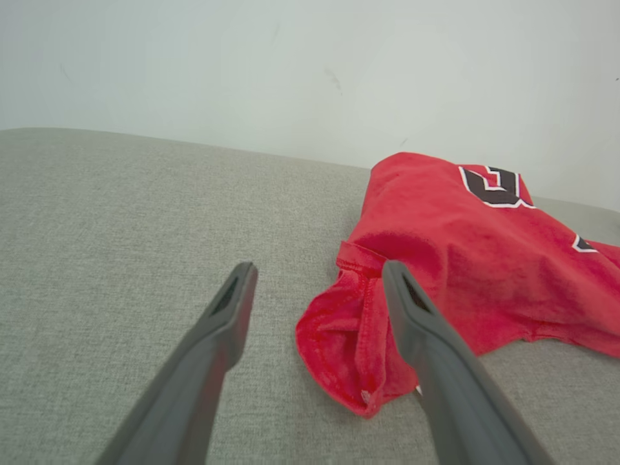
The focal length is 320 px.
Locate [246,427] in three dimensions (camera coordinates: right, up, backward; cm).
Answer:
(-2.9, -8.8, -14.5)

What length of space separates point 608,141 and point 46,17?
1.083 meters

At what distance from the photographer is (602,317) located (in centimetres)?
20.0

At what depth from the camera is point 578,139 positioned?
0.663 metres

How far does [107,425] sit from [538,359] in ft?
0.810

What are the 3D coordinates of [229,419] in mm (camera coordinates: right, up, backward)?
(-36, -84, -145)

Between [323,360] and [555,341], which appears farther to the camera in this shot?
[555,341]

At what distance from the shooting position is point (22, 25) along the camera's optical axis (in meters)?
0.448

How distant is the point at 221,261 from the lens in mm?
217

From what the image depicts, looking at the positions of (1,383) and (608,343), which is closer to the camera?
(1,383)

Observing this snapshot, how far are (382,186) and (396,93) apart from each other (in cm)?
40.5

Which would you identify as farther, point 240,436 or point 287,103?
point 287,103

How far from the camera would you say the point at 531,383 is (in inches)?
7.61

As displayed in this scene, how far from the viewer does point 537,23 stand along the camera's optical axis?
0.521 m

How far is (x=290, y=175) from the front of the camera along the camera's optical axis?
1.157 ft

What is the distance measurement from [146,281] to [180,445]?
0.158 m

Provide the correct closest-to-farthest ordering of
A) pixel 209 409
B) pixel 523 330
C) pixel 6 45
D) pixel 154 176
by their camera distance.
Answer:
pixel 209 409
pixel 523 330
pixel 154 176
pixel 6 45

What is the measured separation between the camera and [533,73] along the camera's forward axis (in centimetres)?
57.1

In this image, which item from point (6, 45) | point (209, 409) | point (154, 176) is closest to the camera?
point (209, 409)

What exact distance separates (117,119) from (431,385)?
2.083ft

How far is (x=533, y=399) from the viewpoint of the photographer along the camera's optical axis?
0.607 feet

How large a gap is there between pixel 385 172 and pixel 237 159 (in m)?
0.194

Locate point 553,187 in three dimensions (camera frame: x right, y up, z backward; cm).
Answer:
(56.7, 10.4, -72.8)
